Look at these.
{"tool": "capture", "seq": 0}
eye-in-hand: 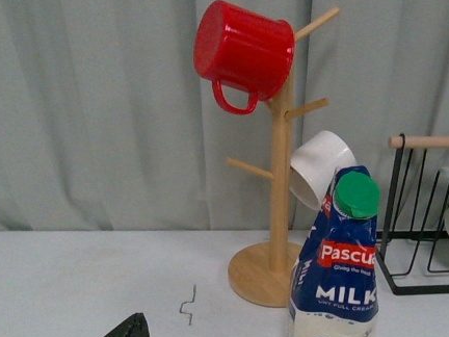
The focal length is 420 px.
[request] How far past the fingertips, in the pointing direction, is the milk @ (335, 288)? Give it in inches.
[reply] 6.2 inches
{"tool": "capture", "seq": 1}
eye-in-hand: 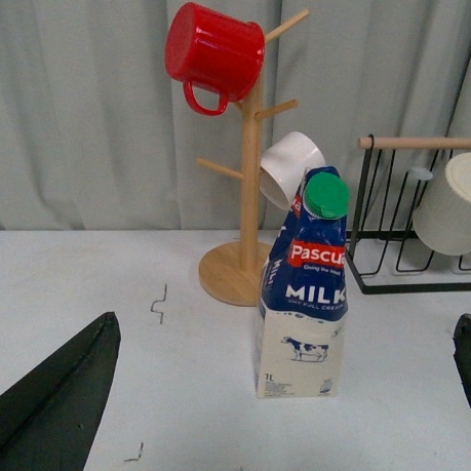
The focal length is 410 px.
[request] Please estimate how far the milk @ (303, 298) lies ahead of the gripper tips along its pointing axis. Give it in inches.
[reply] 6.2 inches
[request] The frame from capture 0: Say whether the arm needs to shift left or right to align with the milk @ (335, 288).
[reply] right
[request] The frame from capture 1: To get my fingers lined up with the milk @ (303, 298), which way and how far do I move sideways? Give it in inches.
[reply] right 1.4 inches
